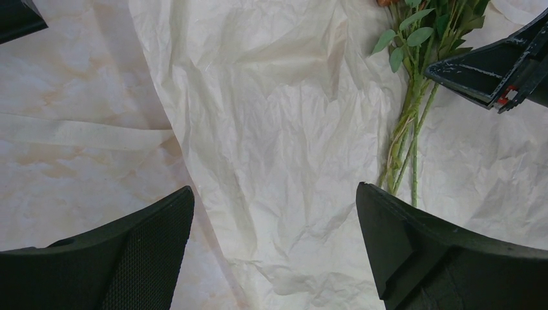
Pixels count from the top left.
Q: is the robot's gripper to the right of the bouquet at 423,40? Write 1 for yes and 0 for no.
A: 0
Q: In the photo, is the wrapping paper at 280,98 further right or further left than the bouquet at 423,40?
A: Left
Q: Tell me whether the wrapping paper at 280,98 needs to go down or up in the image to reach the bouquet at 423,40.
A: Up
